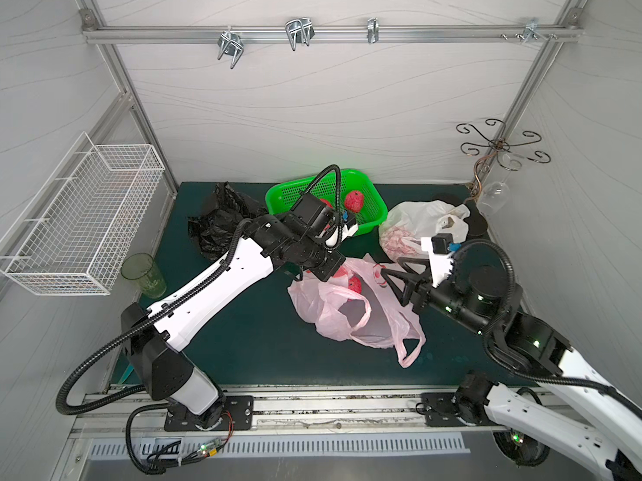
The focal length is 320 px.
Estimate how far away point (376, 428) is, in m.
0.733
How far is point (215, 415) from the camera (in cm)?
65.6
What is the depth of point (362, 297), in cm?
63.1
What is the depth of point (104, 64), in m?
0.873
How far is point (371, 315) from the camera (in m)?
0.605
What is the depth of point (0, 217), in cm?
57.5
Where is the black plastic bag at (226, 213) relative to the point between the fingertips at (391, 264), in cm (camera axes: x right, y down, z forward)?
-42.7, -10.6, 32.6
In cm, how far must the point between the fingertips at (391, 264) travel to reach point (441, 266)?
11.8
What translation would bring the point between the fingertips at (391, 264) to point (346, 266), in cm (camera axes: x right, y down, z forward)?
-8.2, 1.8, 8.5
